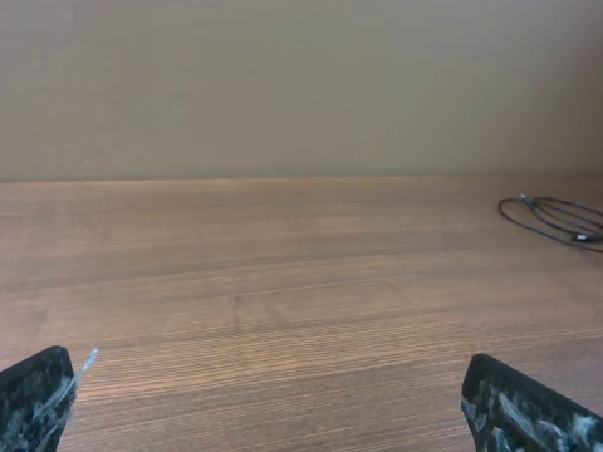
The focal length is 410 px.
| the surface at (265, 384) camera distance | 30.4cm |
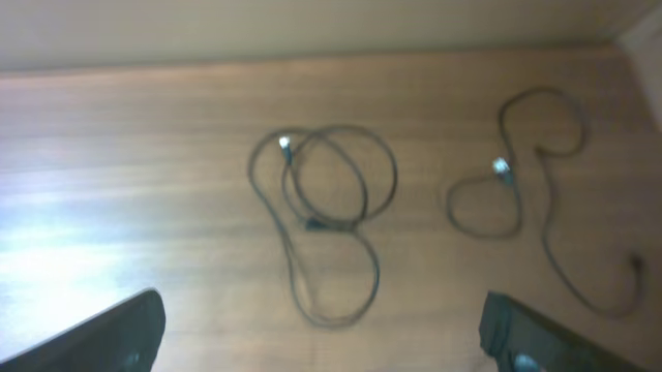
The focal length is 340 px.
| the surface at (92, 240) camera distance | 37.6cm |
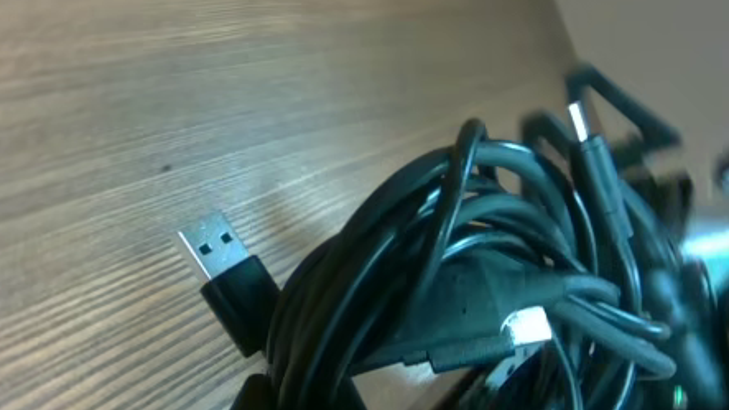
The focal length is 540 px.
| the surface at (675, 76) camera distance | 78.3cm |
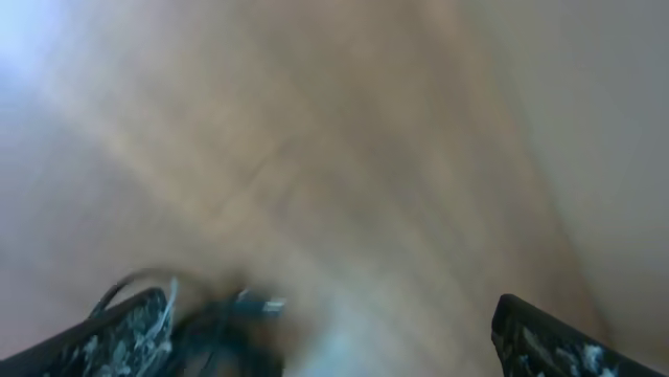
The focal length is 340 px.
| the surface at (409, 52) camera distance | 36.4cm |
